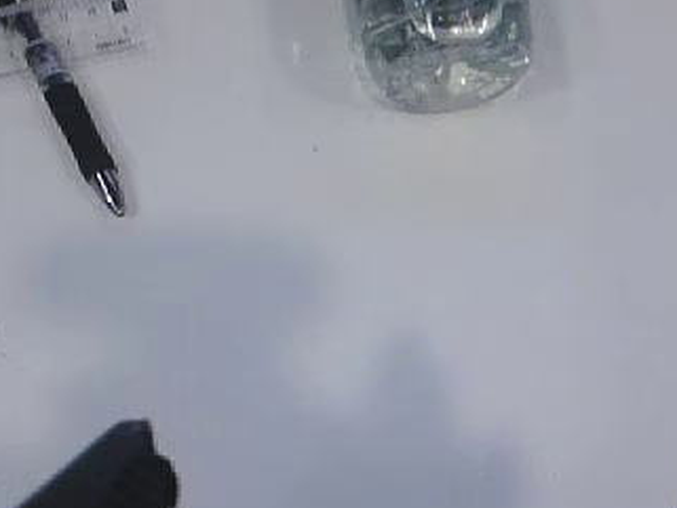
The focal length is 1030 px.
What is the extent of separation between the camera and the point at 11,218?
0.37m

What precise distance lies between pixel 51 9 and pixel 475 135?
0.16 meters

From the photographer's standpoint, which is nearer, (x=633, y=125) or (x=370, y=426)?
(x=370, y=426)

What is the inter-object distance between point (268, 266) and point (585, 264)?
0.366 ft

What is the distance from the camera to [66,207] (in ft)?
1.22

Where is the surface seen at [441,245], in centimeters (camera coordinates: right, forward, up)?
(3.7, 36.5, 0.3)

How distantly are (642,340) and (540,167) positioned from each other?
73mm

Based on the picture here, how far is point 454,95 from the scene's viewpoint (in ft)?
1.19

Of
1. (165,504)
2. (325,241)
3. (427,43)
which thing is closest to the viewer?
(165,504)

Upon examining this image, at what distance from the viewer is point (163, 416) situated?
0.35 metres

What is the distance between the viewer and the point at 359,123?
0.38m

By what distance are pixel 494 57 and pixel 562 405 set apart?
120 mm

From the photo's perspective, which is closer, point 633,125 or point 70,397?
point 70,397

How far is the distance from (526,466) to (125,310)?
144 mm

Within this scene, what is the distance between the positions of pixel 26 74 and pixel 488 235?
0.18 m

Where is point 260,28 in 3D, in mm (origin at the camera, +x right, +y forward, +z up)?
(-29, 396, 86)

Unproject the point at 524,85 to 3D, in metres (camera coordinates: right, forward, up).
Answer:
(0.070, 0.386, 0.064)

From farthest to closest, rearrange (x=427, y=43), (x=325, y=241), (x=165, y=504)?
1. (x=325, y=241)
2. (x=427, y=43)
3. (x=165, y=504)

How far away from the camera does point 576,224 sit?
36.6 centimetres

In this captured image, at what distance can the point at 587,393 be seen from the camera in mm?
346

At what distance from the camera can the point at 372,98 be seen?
0.39m

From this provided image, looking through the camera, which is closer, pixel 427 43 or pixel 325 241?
pixel 427 43

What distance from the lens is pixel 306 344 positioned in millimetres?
354
